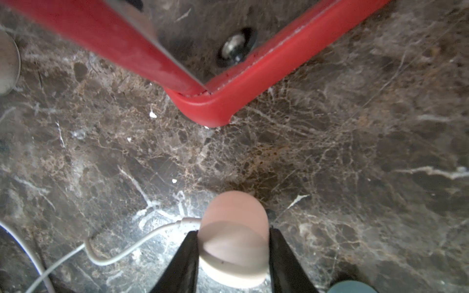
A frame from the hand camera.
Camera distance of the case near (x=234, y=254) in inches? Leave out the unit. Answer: 3.2
